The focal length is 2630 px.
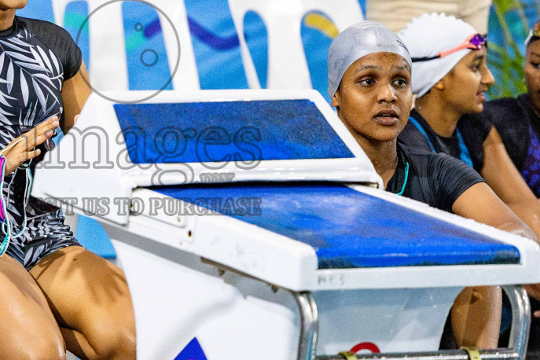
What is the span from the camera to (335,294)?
14.5 ft

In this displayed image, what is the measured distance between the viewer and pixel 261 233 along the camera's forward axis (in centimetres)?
430

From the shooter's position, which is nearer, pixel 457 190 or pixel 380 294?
pixel 380 294

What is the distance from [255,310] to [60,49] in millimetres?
2694

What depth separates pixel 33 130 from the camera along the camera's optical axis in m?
5.98

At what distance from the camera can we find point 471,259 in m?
4.47

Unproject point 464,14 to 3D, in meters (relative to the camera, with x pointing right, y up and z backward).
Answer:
(0.91, 0.77, -12.35)

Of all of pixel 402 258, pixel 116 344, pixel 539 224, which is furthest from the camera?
pixel 539 224

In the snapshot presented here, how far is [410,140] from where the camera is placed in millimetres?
6968

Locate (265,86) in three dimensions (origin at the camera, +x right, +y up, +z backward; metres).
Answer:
(-0.02, 0.45, -12.66)

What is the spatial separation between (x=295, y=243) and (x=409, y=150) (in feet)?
7.47

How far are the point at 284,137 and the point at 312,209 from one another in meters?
0.41

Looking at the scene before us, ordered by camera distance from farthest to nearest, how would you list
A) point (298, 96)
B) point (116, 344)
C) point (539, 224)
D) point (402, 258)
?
point (539, 224) > point (116, 344) > point (298, 96) > point (402, 258)

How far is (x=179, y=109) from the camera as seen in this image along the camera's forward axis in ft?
16.7

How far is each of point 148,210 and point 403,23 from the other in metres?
7.37

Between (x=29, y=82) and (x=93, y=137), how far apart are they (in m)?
1.78

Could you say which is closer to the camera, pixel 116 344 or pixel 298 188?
pixel 298 188

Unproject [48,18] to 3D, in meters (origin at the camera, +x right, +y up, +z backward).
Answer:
(-1.05, 0.77, -12.44)

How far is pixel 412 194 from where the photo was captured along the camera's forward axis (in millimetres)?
6216

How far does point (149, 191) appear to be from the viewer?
15.7 feet

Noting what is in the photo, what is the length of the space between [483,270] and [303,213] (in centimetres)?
37

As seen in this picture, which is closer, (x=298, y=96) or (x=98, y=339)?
(x=298, y=96)

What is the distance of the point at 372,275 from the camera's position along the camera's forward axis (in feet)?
14.0
